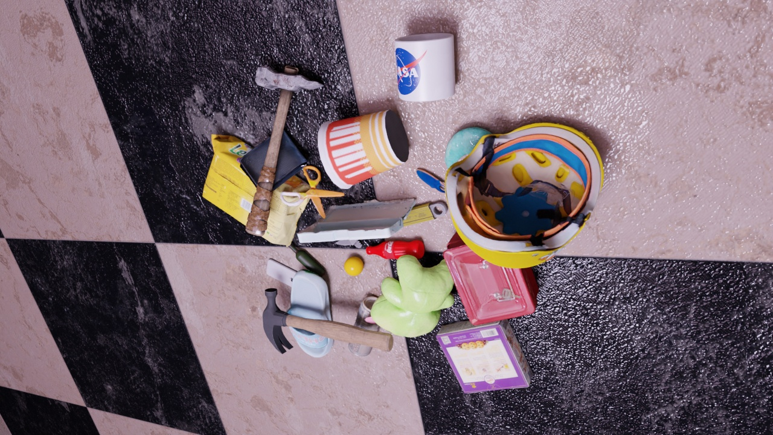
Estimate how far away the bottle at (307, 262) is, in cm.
120.2
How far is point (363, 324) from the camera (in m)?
1.161
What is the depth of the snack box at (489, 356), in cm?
109.4
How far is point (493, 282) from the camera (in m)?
0.940
